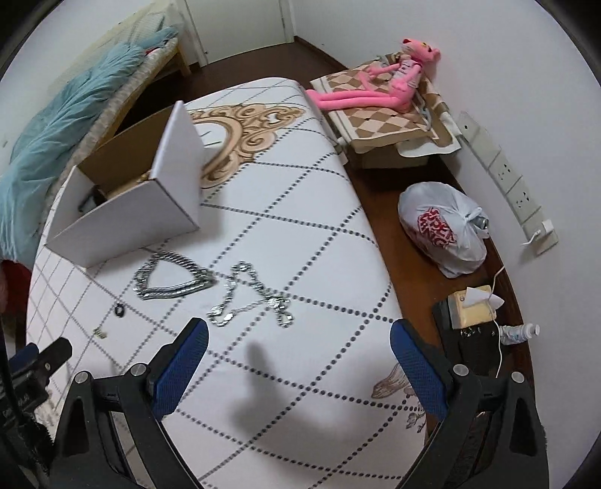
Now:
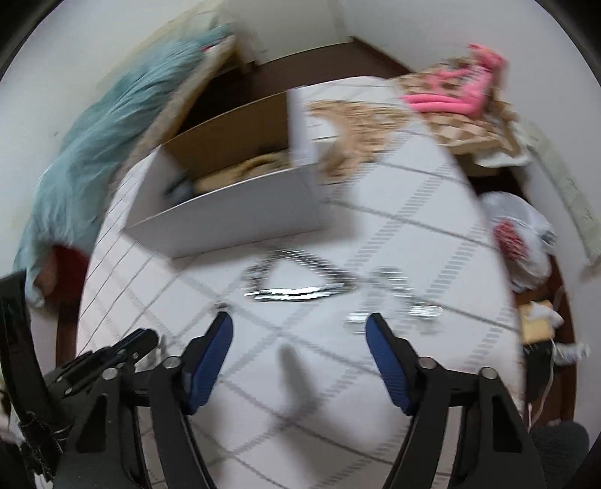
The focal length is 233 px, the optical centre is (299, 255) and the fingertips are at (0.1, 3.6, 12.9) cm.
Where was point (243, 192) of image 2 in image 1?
[122, 204]
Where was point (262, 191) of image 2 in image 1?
[132, 203]
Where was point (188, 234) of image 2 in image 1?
[92, 245]
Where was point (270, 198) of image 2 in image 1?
[140, 208]
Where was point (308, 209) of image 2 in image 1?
[176, 214]
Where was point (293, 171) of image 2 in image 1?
[153, 183]
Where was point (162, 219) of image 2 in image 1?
[70, 233]
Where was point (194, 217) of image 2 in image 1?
[93, 229]
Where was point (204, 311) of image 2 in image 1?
[108, 312]
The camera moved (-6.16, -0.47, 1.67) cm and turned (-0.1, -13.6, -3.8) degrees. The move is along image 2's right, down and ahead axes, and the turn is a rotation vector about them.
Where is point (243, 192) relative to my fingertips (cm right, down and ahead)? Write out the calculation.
Match in image 1: (122, 204)
Lens distortion: too large to triangulate
Depth ≈ 14.3 cm
Right of the camera ≈ -3.6 cm
Down from the camera ≈ -4.0 cm
From the fingertips = (right, down, depth) - fingertips = (-3.6, -4.0, 14.3) - (0.1, 3.6, 12.9) = (-3.7, -7.6, 1.4) cm
Would closing now pinch that exact spot? no
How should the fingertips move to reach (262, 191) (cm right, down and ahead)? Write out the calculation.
Match in image 1: (132, 203)
Lens distortion: too large to triangulate
Depth ≈ 14.4 cm
Right of the camera ≈ -2.4 cm
Down from the camera ≈ -4.1 cm
From the fingertips = (right, down, depth) - fingertips = (-2.4, -4.1, 14.4) - (0.1, 3.6, 12.9) = (-2.5, -7.7, 1.5) cm
Would closing now pinch that exact spot? no
